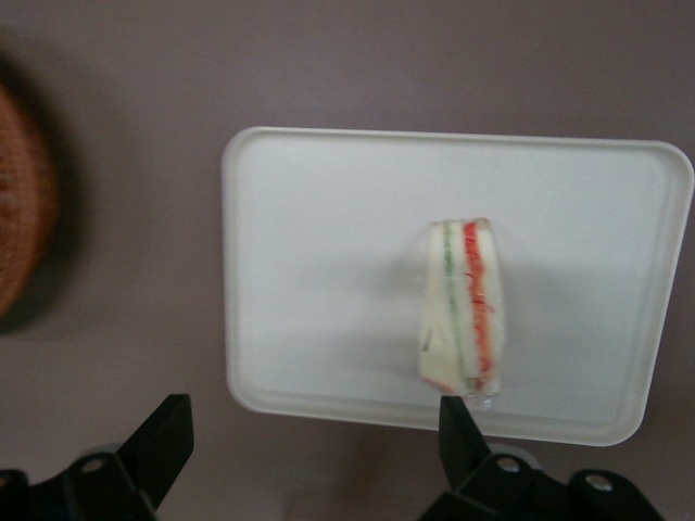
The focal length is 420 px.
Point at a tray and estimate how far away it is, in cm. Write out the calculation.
Position in the image: (315, 250)
Opposite edges: (225, 278), (668, 295)
Span in pixels = sqrt((668 - 225)**2 + (295 - 278)**2) = 443 px
Physical span ~ 39.0 cm
Depth = focal length * physical span / span in pixels = 420 * 39.0 / 443 = 37.0 cm
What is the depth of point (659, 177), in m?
0.34
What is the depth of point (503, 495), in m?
0.09
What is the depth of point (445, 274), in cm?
37.2
